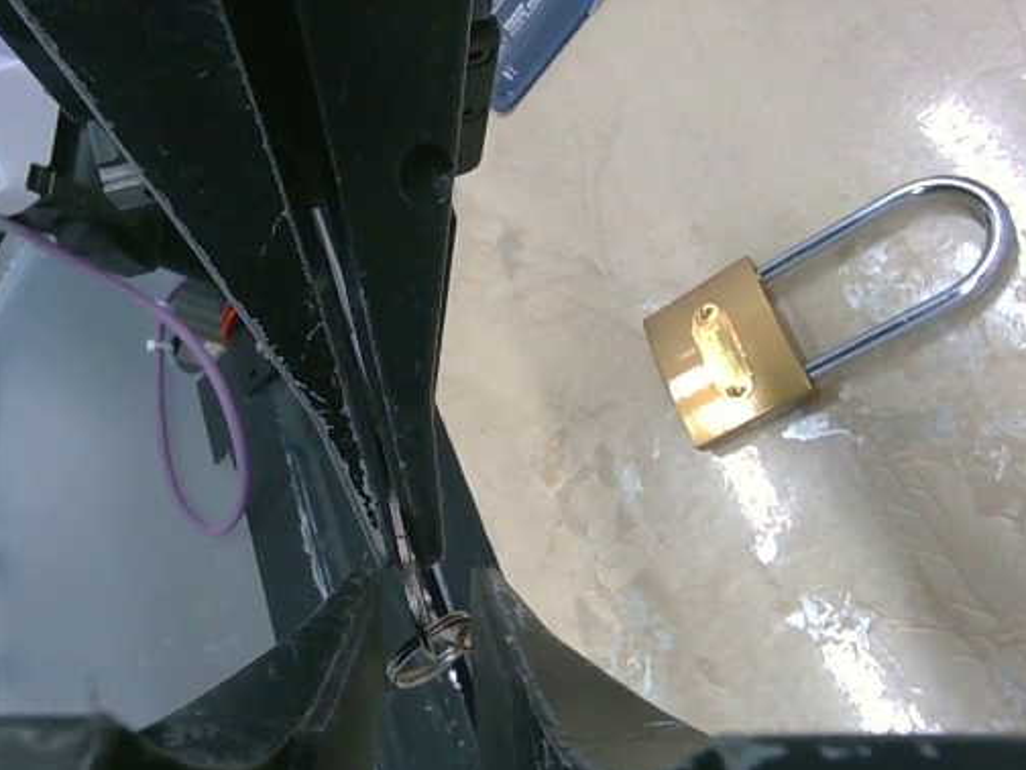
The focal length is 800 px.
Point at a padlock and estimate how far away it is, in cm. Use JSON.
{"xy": [733, 369], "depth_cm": 28.1}
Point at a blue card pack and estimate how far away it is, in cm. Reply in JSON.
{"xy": [540, 13], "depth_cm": 37.9}
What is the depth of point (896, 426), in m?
0.257
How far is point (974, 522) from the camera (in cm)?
23.9
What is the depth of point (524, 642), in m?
0.101
